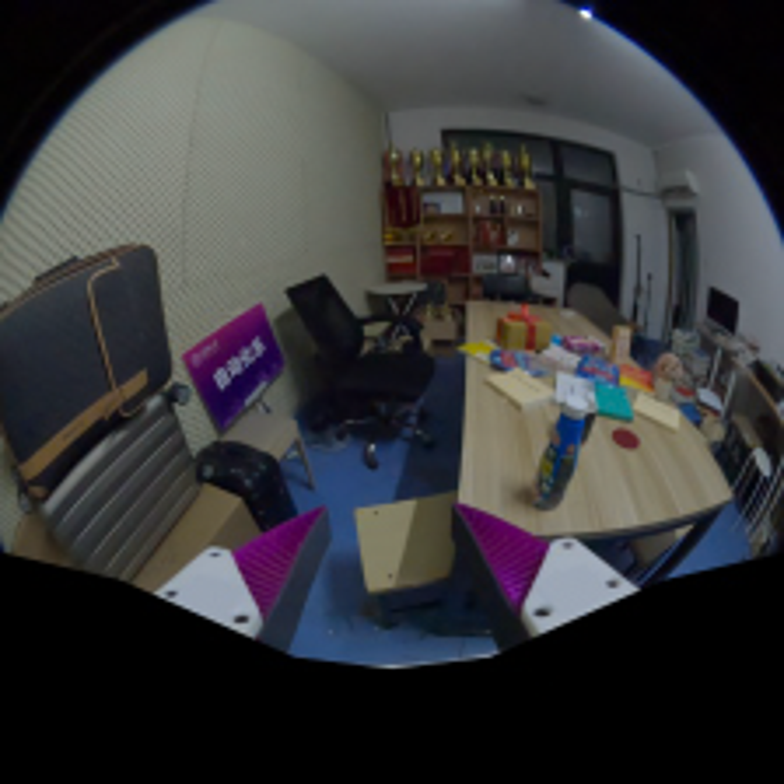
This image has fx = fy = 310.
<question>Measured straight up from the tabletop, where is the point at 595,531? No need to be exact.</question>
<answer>0.00 metres</answer>
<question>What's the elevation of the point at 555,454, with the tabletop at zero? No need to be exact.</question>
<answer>0.12 metres</answer>
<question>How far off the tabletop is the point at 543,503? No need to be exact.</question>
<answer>0.02 metres</answer>
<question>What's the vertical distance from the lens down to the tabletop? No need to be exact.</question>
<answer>0.45 metres</answer>
